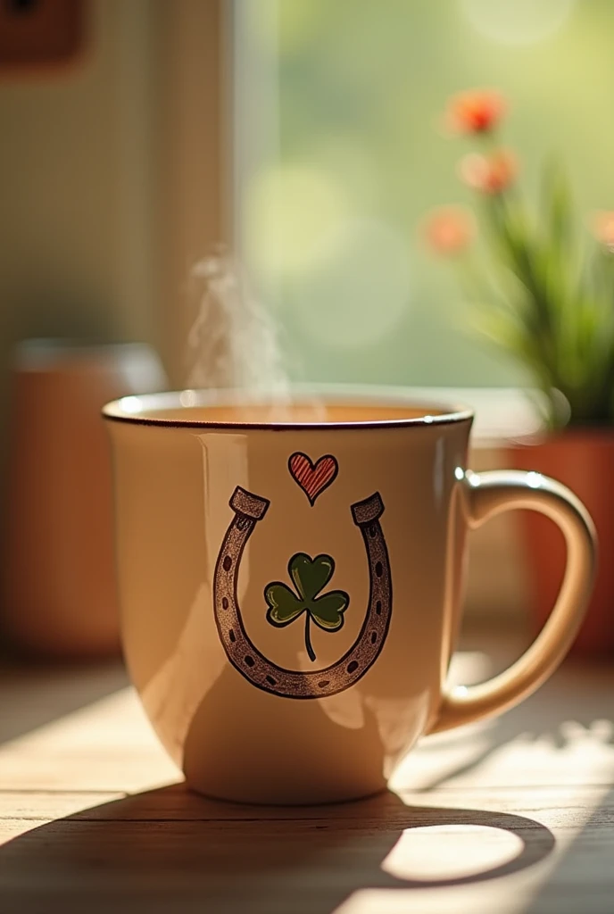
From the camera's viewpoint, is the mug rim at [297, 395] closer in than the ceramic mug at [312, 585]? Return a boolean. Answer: False
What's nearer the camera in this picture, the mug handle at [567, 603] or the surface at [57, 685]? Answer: The mug handle at [567, 603].
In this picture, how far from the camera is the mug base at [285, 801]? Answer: Approximately 0.46 meters.
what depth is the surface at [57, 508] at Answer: Approximately 0.62 meters.
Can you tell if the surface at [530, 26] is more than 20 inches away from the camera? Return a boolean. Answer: True
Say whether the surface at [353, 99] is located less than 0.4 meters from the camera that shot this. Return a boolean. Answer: False
